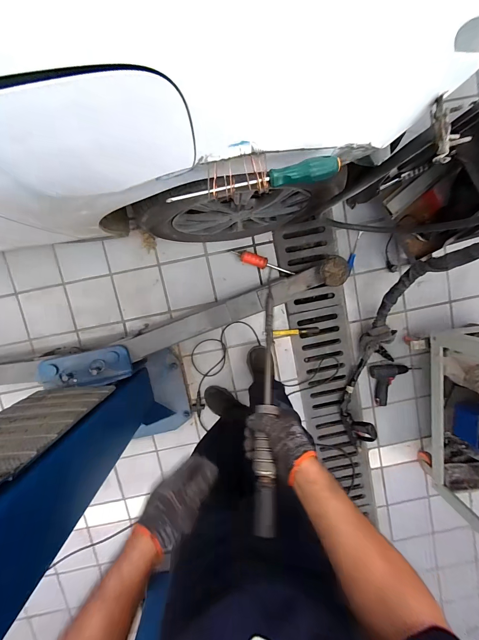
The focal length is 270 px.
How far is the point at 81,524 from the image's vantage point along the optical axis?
1.336m

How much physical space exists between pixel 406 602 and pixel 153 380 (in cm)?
105.1

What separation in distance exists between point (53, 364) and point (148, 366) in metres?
0.348

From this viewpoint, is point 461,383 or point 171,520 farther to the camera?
point 461,383

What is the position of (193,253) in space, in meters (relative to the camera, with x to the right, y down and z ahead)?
(-0.198, -0.284, 1.174)

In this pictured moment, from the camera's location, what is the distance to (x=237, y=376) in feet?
4.138

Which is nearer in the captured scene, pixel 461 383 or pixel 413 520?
pixel 461 383

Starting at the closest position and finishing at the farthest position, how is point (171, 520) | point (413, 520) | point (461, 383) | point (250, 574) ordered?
1. point (171, 520)
2. point (250, 574)
3. point (461, 383)
4. point (413, 520)

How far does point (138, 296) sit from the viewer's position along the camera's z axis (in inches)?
47.06

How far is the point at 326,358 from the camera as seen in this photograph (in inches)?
49.66

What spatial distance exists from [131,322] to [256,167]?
98.8 centimetres

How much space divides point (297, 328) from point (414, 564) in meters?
1.373

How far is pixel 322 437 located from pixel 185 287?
96.4 cm

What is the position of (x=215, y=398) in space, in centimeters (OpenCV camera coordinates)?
(-10.7, 35.3, 122.6)

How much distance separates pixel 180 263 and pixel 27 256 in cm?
62.7

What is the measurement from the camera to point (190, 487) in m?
0.422

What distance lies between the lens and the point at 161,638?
0.478 meters

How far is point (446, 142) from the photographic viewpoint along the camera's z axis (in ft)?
1.256

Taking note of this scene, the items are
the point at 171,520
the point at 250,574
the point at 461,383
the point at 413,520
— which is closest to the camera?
the point at 171,520

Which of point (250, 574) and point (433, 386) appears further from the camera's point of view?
point (433, 386)

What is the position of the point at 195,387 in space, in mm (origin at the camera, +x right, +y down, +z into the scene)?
(-200, 308, 1255)

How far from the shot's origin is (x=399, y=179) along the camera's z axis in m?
1.032

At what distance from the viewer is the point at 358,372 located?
1251 mm
